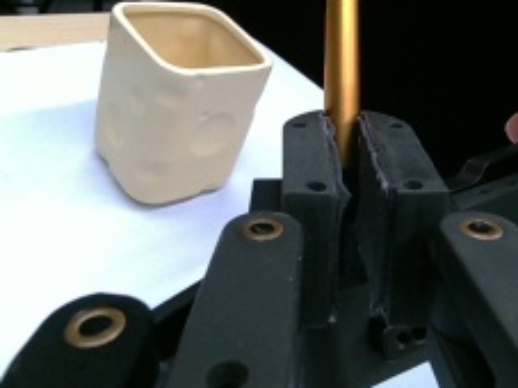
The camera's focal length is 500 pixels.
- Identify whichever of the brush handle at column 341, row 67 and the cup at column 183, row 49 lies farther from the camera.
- I'd go with the cup.
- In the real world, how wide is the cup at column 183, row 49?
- Around 9.7 cm, I'd say.
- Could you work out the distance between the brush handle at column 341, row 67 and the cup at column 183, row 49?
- About 26.1 cm apart.
